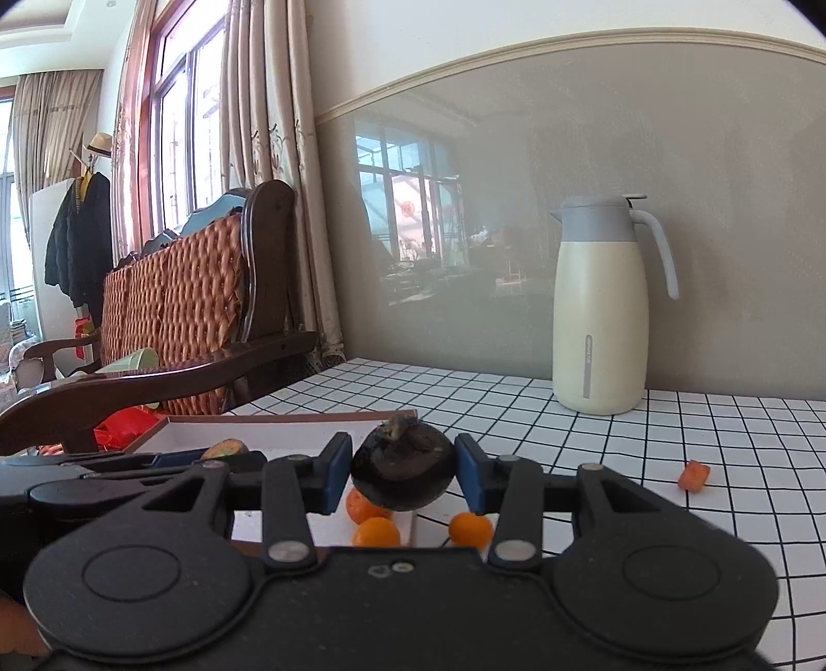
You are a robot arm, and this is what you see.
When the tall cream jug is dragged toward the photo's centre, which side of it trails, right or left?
Right
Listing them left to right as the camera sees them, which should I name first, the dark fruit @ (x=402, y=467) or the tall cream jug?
The dark fruit
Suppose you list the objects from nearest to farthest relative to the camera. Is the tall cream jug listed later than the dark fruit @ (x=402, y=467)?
Yes
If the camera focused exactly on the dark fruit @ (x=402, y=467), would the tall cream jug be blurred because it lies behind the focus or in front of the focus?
Behind the focus
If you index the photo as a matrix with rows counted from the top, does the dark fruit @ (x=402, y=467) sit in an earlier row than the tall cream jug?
No
